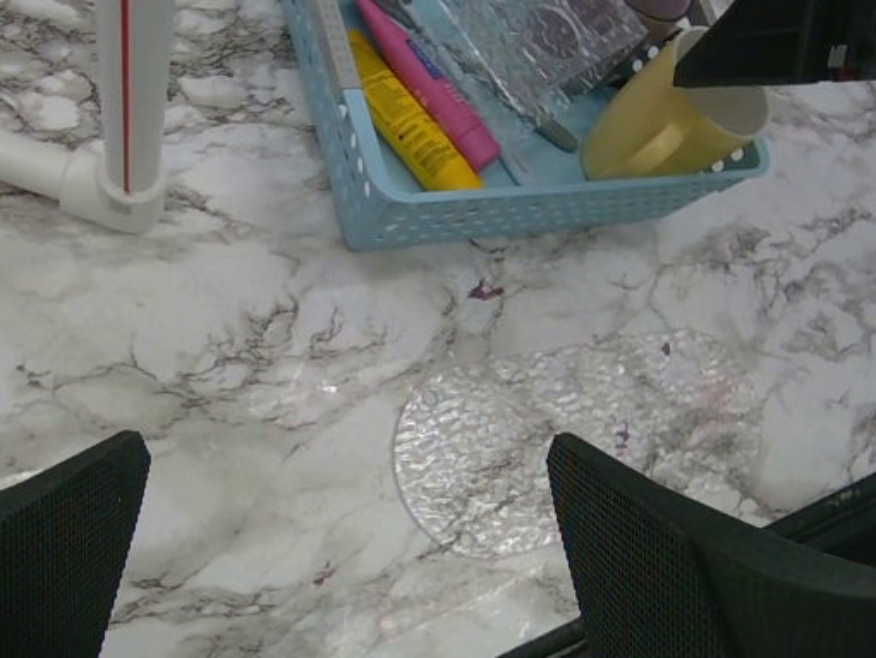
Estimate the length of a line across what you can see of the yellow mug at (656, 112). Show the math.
Real size ≈ 7.4 cm
Opposite edges: (627, 82), (707, 166)
Size in pixels = √((707 − 627)² + (166 − 82)²) = 116 px
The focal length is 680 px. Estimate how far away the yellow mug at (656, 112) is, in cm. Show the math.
Depth = focal length × real size ÷ size in pixels = 680 × 7.4 ÷ 116 = 43.4 cm
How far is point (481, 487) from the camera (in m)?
0.402
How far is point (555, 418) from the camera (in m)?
0.432
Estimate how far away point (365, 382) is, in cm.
39.2
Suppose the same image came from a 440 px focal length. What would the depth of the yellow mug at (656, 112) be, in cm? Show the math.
Depth = focal length × real size ÷ size in pixels = 440 × 7.4 ÷ 116 = 28.1 cm
